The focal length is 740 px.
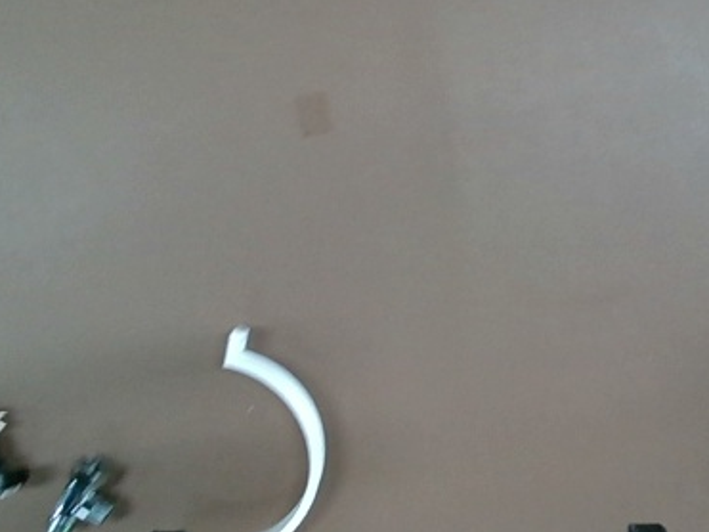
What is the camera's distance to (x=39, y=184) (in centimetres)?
57.1

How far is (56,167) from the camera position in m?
0.57

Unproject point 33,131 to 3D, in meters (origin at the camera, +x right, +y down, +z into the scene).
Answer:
(-0.229, -0.097, 0.568)

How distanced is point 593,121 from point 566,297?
0.13 meters

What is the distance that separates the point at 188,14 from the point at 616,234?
0.35 metres

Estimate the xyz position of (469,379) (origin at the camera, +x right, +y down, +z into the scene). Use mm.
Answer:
(88, 87, 560)

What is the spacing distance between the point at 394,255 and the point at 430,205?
4.6 centimetres

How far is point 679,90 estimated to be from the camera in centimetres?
52.9

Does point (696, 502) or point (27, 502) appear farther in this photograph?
point (27, 502)

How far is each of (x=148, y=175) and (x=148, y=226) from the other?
0.04 m

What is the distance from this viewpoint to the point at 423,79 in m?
0.54

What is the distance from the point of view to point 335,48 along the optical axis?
0.55 metres

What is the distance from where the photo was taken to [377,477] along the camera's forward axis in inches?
22.52

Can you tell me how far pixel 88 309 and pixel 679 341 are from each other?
44.6 centimetres

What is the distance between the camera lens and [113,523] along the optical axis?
1.933ft

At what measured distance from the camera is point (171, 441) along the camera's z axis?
581 mm

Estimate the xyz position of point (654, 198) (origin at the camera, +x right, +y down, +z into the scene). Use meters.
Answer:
(0.228, -0.052, 0.538)

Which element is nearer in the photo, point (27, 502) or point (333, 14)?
point (333, 14)

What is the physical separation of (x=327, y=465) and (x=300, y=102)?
273 mm

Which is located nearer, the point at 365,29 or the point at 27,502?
the point at 365,29

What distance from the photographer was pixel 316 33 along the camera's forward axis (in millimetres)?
546
